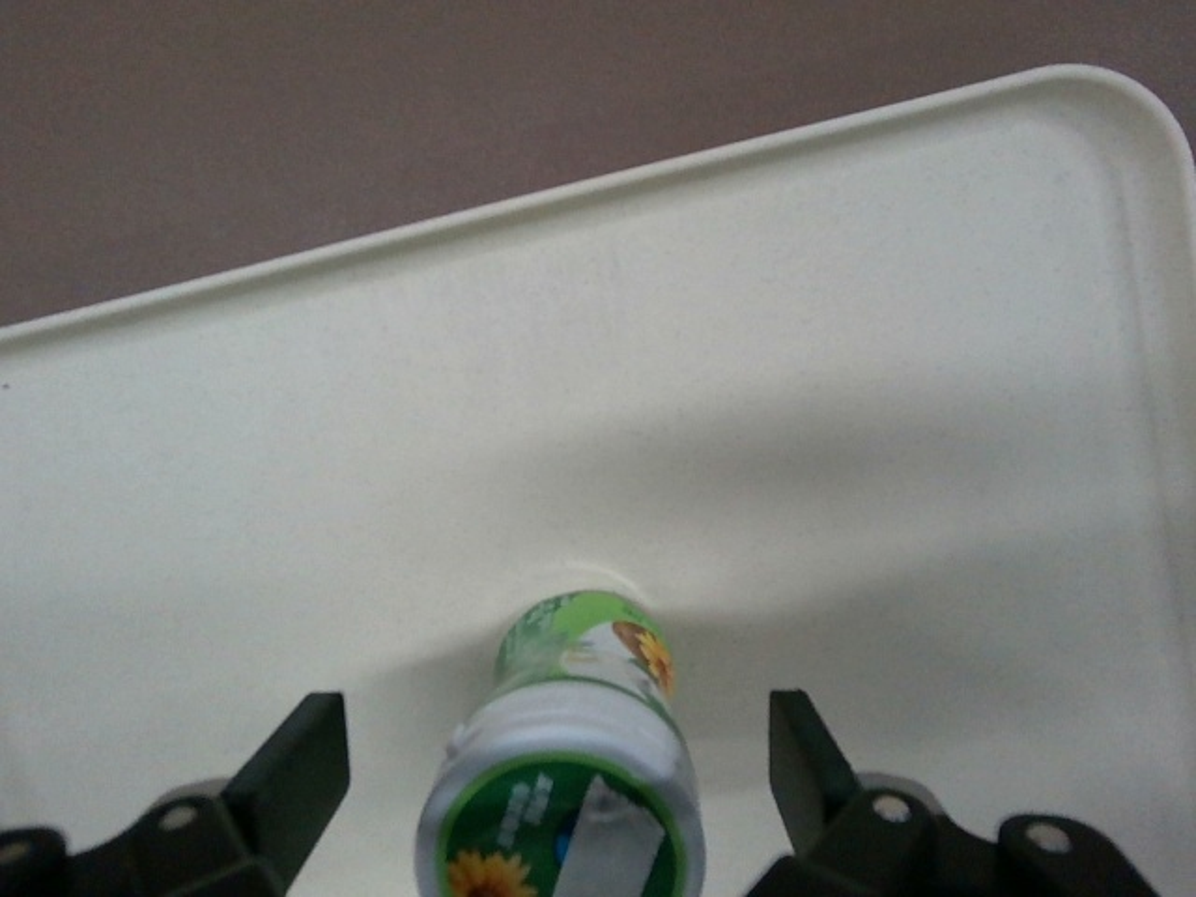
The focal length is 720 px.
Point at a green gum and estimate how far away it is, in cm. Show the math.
Pixel: (563, 787)
Endpoints: (449, 742), (684, 742)
Size in the image = 684 - 449 = 235 px
Actual size: about 4.6 cm
Distance = focal length * actual size / size in the image = 720 * 4.6 / 235 = 14.1 cm
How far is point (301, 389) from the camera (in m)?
0.20
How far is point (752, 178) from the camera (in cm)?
19.6
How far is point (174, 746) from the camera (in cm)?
22.0
